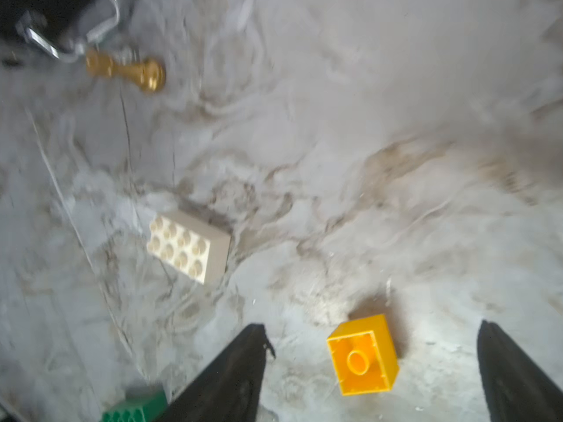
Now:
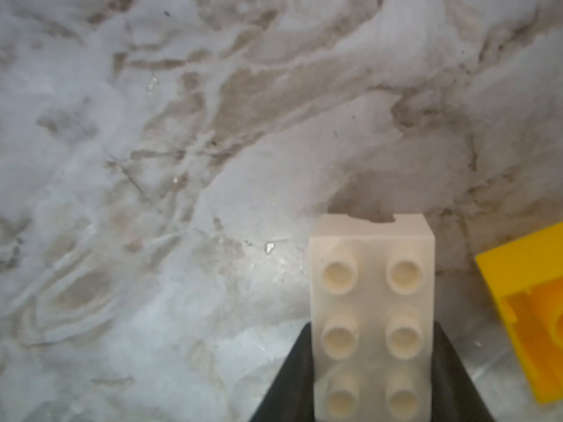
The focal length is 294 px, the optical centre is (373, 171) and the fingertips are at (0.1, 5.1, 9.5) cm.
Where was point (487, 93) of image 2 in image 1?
[329, 245]
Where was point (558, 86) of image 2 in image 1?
[354, 244]
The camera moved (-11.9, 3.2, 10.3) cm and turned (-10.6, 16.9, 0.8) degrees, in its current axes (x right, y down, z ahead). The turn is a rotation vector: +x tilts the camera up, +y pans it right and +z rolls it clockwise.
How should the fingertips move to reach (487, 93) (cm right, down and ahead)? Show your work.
Same point in image 1: (329, 245)
Lens distortion: small
Without the rotation = (329, 245) rotated by (10.6, -16.9, -0.8) degrees = (237, 194)
Disparity in x = 237 - 487 = -250 px
Pixels from centre = 237 - 373 = -136 px
Depth = (focal length * move right - pixels from centre * move ahead) / disparity = (294 * (-11.9) - (-136) * 10.3) / (-250) = (-3498.6 - (-1400.8)) / (-250) = -2097.8 / (-250) = 8.4 cm
Right of the camera = (x - centre x) * depth / focal length = (487 - 373) * 8.4 / 294 = 3.3 cm
Down from the camera = (y - centre y) * depth / focal length = (93 - 171) * 8.4 / 294 = -2.2 cm
Offset = (right, down, depth) - fingertips = (3.3, -2.2, 8.4) - (0.1, 5.1, 9.5) = (3.2, -7.3, -1.1) cm
Between the fingers? no
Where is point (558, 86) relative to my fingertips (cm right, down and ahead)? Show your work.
Same point in image 1: (354, 244)
Lens distortion: small
Without the rotation = (354, 244) rotated by (10.6, -16.9, -0.8) degrees = (265, 192)
Disparity in x = 265 - 558 = -293 px
Pixels from centre = 265 - 373 = -108 px
Depth = (focal length * move right - pixels from centre * move ahead) / disparity = (294 * (-11.9) - (-108) * 10.3) / (-293) = (-3498.6 - (-1112.4)) / (-293) = -2386.2 / (-293) = 8.1 cm
Right of the camera ≈ 5.1 cm
Down from the camera ≈ -2.2 cm
Offset = (right, down, depth) - fingertips = (5.1, -2.2, 8.1) - (0.1, 5.1, 9.5) = (5.0, -7.3, -1.4) cm
Between the fingers? no
